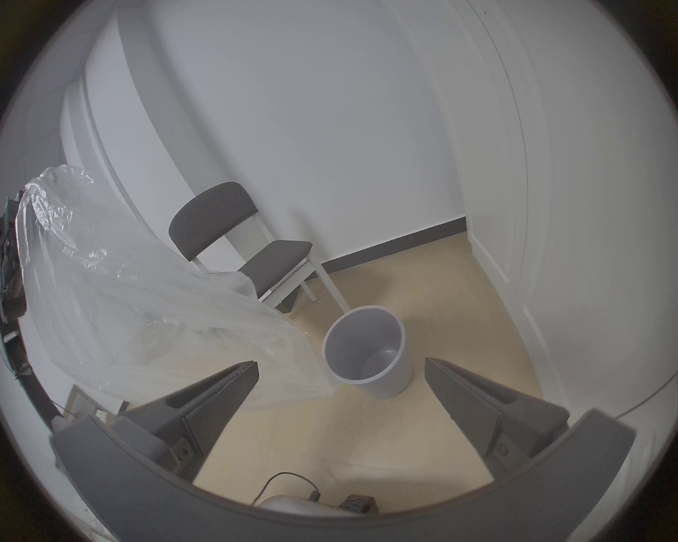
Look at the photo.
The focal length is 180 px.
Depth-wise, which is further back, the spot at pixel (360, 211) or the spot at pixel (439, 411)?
the spot at pixel (360, 211)
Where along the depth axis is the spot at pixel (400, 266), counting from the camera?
approximately 95.7 cm
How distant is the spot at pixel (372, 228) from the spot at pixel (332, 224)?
approximately 22.5 cm
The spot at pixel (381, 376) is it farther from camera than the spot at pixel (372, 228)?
nope
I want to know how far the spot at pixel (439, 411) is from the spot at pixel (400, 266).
approximately 70.4 cm
